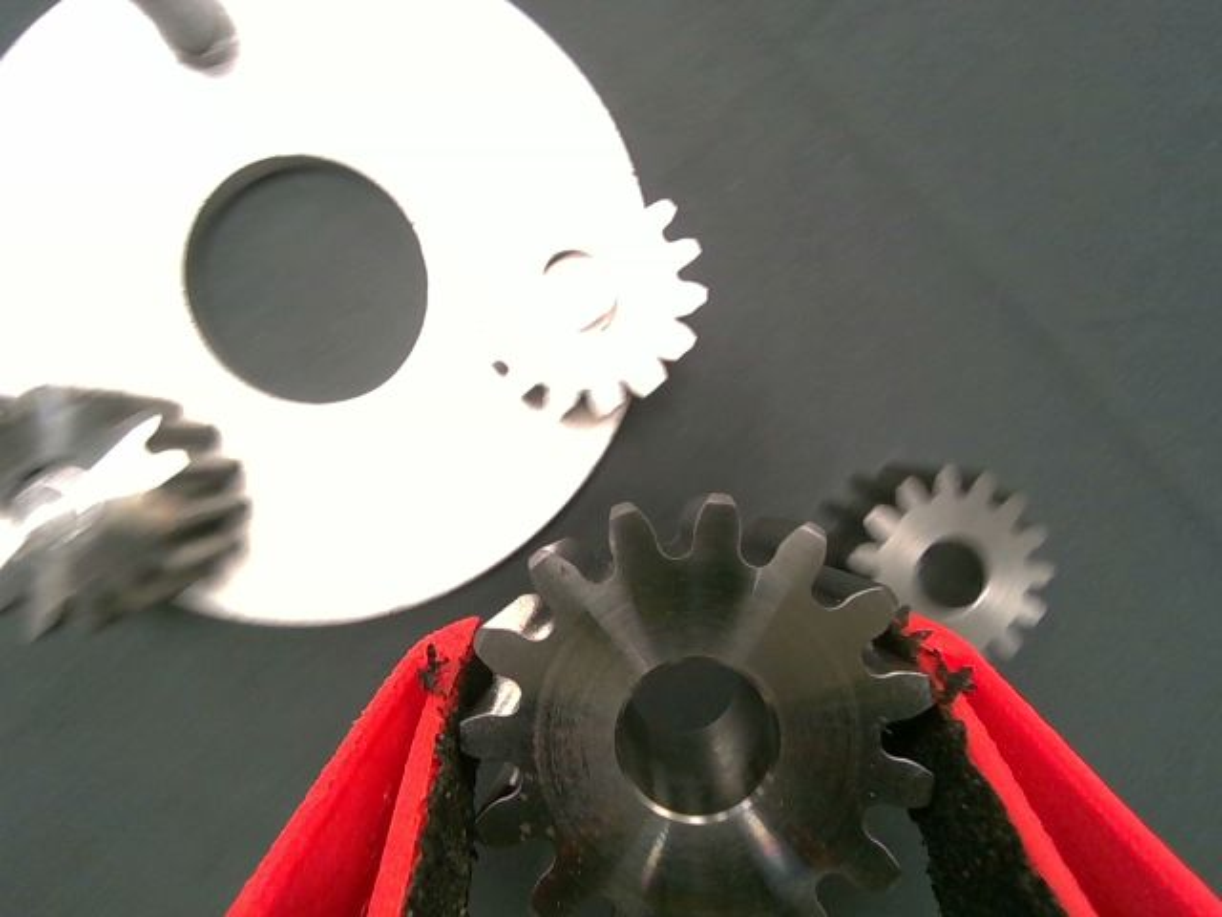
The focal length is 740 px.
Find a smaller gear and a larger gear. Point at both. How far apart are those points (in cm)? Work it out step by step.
Smaller gear: at (604, 339), depth ≈ 13.1 cm
Larger gear: at (722, 812), depth ≈ 7.4 cm
Difference in the image plane ≈ 5.8 cm
Depth difference = 13.1 − 7.4 = 5.7 cm
Distance = √(difference in the image plane² + depth difference²) = √(5.8² + 5.7²) = 8.1 cm
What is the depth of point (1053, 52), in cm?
16.5
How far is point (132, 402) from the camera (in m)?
0.140
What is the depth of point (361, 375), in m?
0.154
